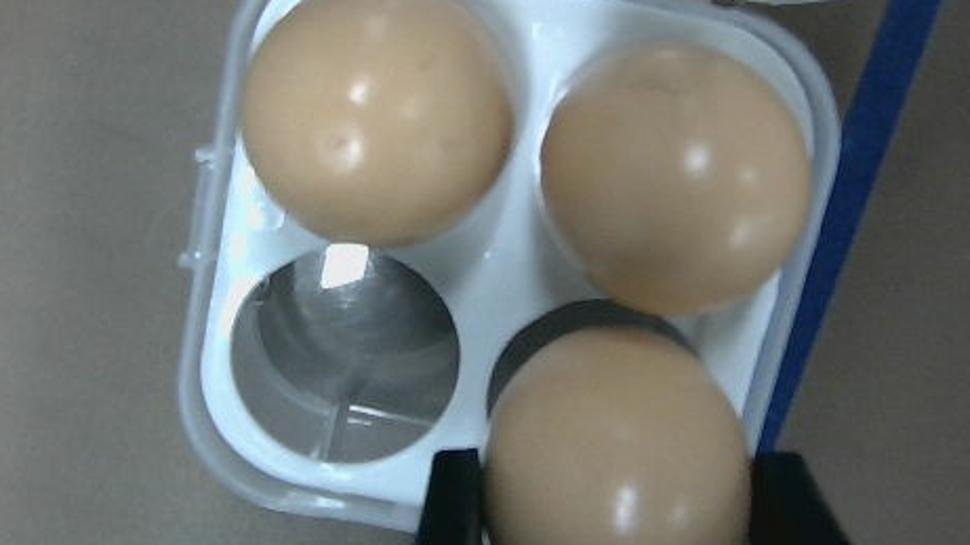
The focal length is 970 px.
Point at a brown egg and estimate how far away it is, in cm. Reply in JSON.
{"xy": [619, 485], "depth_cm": 13.6}
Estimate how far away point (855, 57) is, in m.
0.193
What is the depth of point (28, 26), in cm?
19.1
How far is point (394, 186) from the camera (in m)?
0.140
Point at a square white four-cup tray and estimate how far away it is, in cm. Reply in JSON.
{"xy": [245, 384], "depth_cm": 17.8}
